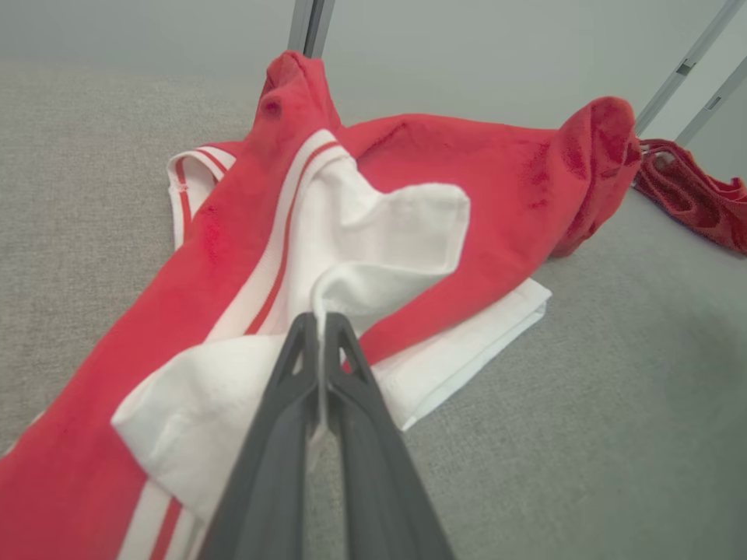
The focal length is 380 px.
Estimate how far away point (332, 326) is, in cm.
9.5
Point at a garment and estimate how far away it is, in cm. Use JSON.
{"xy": [712, 204], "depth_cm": 36.5}
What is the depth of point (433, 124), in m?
0.22
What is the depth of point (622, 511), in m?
0.16
